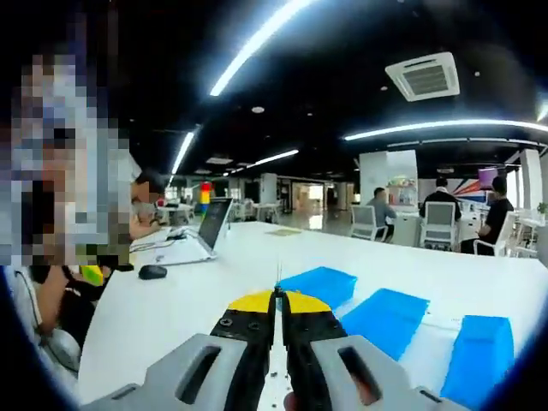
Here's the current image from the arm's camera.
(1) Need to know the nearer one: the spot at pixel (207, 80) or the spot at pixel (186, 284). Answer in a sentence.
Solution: Between the spot at pixel (207, 80) and the spot at pixel (186, 284), the one that comes first in depth is the spot at pixel (186, 284).
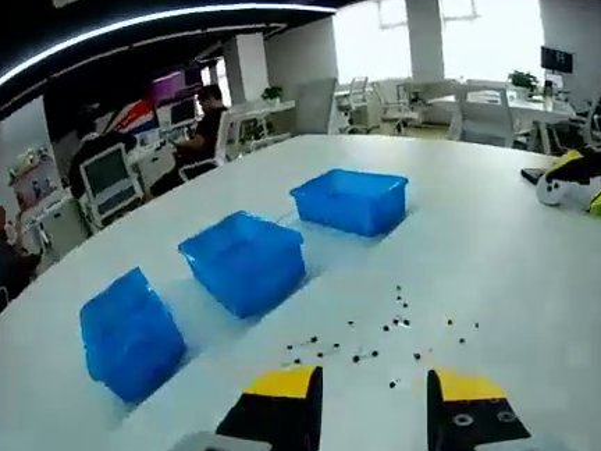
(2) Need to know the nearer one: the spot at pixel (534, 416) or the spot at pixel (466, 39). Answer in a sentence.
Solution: Between the spot at pixel (534, 416) and the spot at pixel (466, 39), the one that comes first in depth is the spot at pixel (534, 416).
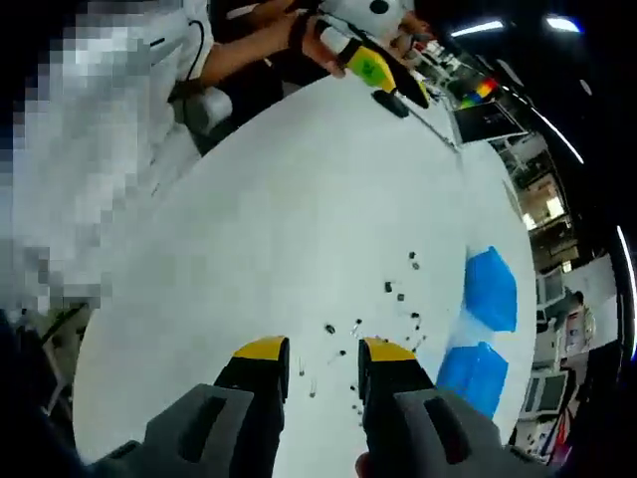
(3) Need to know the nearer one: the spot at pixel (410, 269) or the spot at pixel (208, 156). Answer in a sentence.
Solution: Between the spot at pixel (410, 269) and the spot at pixel (208, 156), the one that comes first in depth is the spot at pixel (208, 156).
